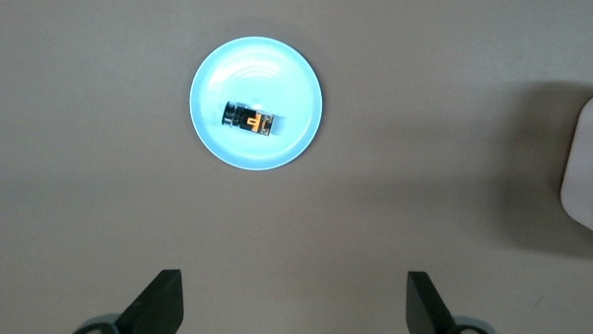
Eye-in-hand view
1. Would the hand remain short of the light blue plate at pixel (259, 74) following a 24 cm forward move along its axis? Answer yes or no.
Yes
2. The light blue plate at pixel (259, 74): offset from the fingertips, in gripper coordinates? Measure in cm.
The gripper should go 7 cm to the left, 13 cm up and 39 cm forward.
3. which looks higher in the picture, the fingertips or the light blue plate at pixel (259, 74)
The light blue plate at pixel (259, 74) is higher in the picture.
